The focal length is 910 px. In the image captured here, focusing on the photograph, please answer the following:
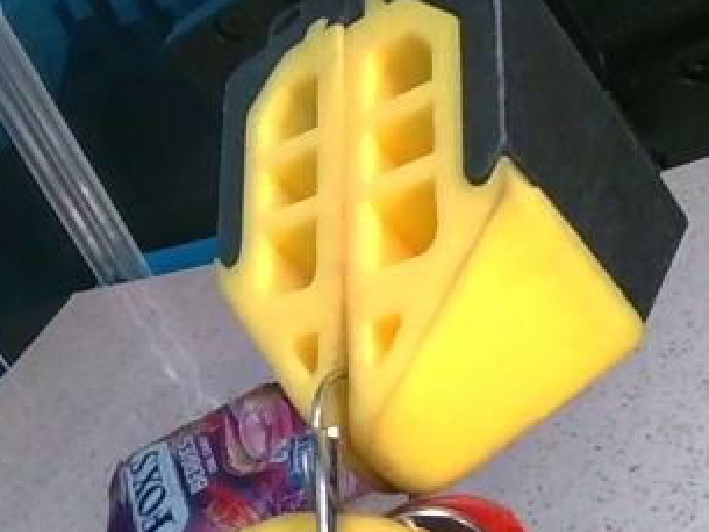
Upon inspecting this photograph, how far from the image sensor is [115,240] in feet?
2.968

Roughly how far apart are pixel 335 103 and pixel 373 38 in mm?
10

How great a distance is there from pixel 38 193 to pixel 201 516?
0.494m

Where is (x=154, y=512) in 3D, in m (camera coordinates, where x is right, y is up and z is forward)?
(-0.109, -0.134, 0.492)

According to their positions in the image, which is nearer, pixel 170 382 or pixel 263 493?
pixel 263 493

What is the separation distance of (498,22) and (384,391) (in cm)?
4.6

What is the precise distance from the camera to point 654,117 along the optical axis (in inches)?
6.02

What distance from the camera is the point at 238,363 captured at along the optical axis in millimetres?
647

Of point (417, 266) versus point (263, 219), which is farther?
point (263, 219)

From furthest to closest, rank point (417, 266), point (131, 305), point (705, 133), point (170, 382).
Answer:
point (131, 305)
point (170, 382)
point (705, 133)
point (417, 266)

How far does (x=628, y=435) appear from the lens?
17.44 inches

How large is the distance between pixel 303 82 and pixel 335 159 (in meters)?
0.017

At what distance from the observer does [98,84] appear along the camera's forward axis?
825mm

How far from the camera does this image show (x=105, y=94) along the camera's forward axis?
0.830 metres

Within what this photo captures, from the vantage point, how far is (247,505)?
47.0 cm

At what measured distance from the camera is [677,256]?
21.46 inches

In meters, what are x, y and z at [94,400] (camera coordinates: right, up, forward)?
(-0.199, -0.103, 0.686)

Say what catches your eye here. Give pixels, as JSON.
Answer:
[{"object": "keyring", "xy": [326, 502]}]
